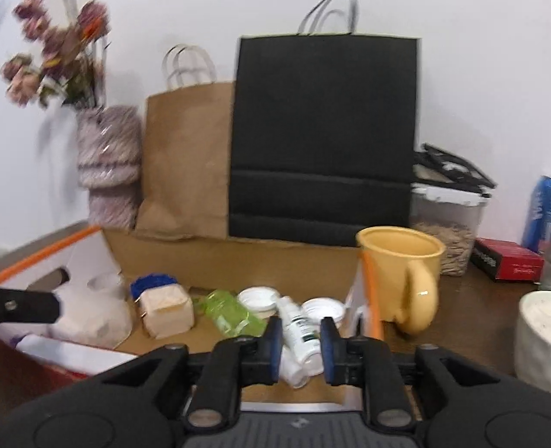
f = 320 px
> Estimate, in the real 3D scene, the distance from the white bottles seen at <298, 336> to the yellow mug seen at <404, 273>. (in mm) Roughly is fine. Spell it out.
One hundred twenty millimetres.
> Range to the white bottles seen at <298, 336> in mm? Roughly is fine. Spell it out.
Two hundred thirty-eight millimetres.
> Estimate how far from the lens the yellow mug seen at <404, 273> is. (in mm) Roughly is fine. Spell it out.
Two hundred eighty-two millimetres.
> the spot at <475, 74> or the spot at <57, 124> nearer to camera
The spot at <475, 74>.
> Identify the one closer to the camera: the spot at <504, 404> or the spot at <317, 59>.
The spot at <504, 404>.
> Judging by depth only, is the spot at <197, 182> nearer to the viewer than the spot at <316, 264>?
Nope.
